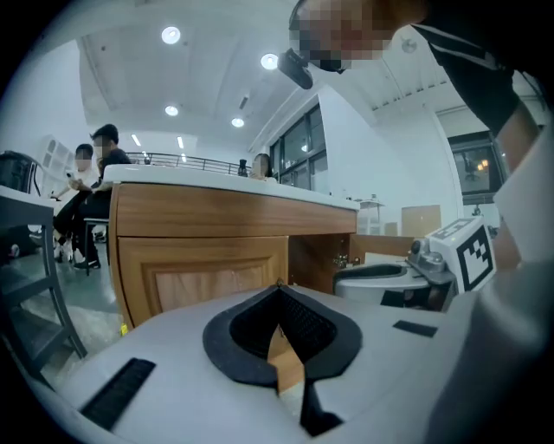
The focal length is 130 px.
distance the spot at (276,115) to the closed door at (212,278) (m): 5.75
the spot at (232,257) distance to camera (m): 0.19
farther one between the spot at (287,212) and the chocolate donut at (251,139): Not found
